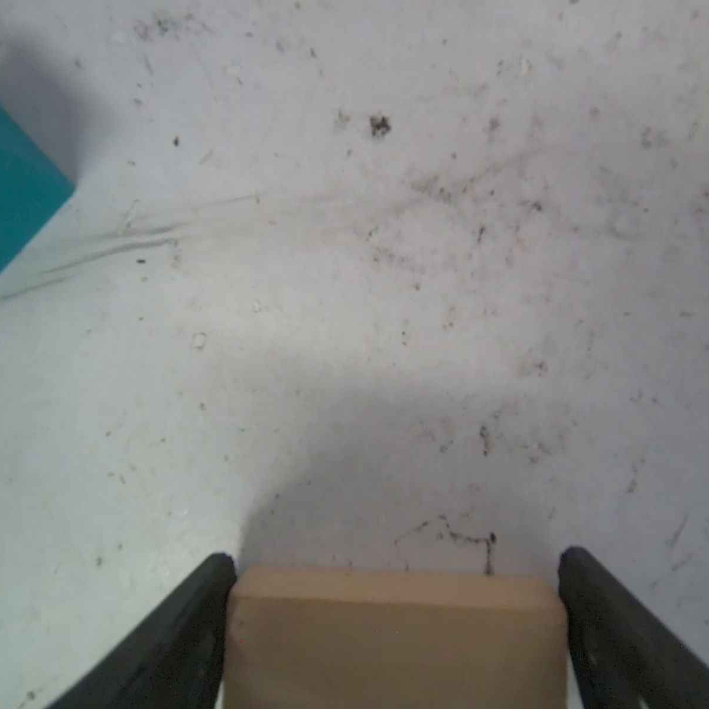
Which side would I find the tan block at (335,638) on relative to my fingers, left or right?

left

